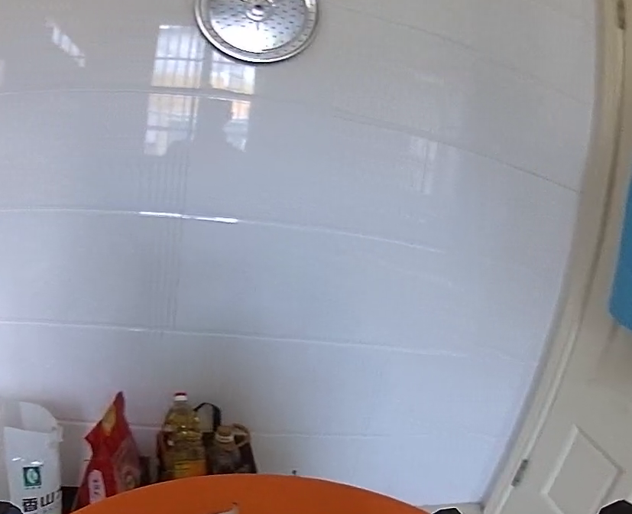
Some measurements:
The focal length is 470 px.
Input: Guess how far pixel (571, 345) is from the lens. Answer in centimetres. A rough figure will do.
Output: 130
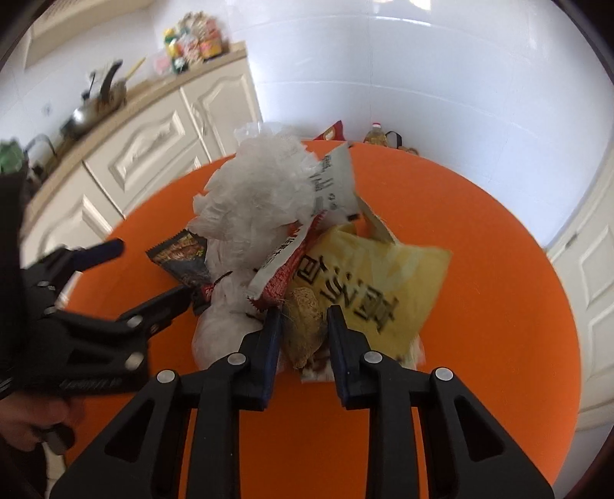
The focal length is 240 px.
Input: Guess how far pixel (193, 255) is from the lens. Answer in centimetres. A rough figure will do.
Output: 18
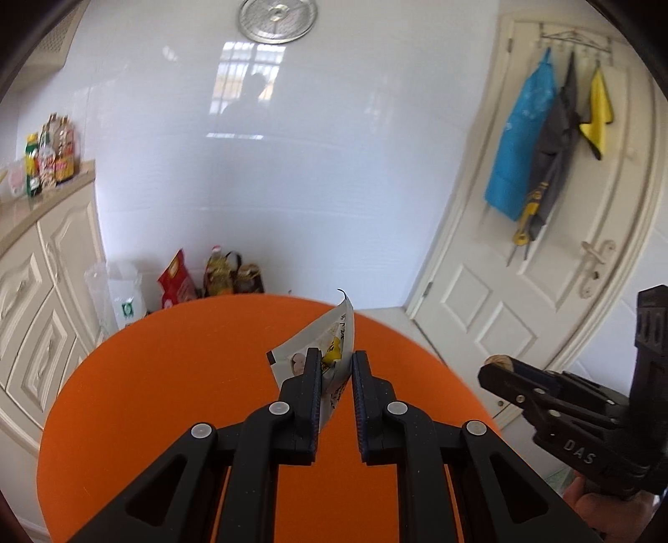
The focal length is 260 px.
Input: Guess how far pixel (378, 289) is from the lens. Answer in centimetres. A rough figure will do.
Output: 139
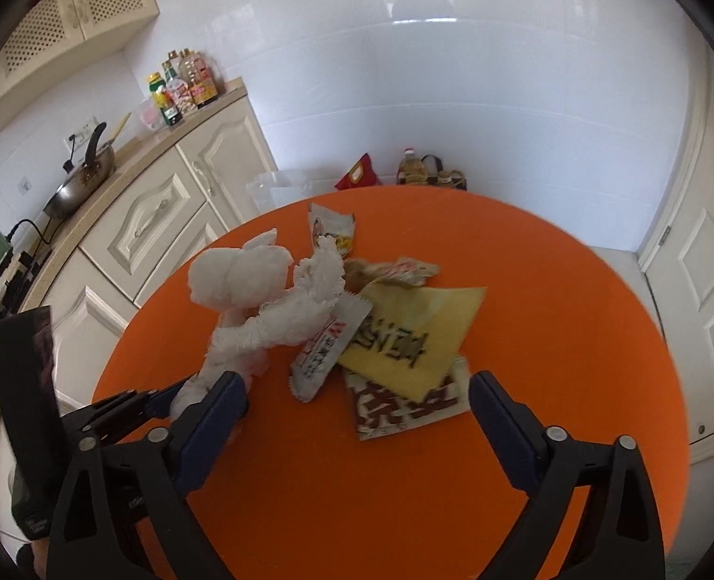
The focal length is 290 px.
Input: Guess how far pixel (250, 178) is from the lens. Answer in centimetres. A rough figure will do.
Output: 100
